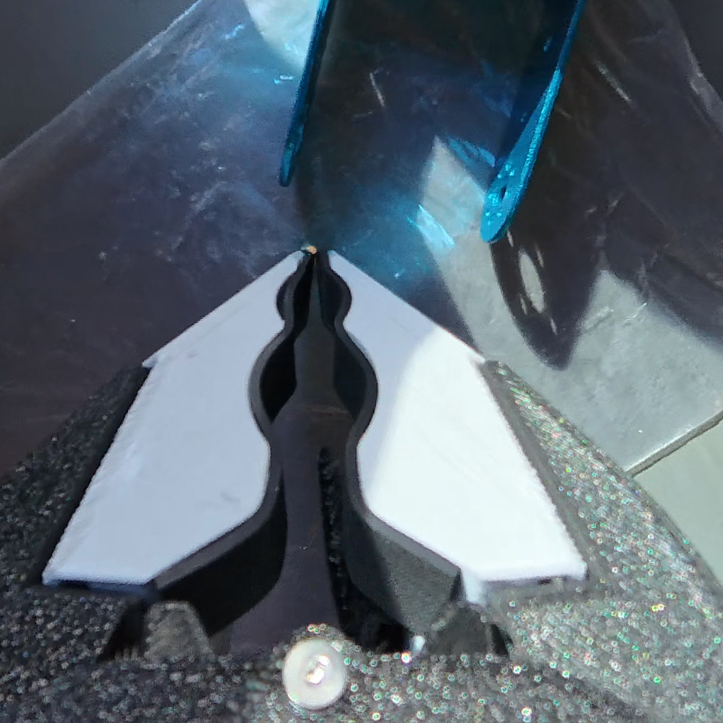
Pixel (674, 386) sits 17cm from the camera.
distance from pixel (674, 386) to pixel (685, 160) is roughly 6cm
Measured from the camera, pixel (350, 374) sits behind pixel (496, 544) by 4cm.
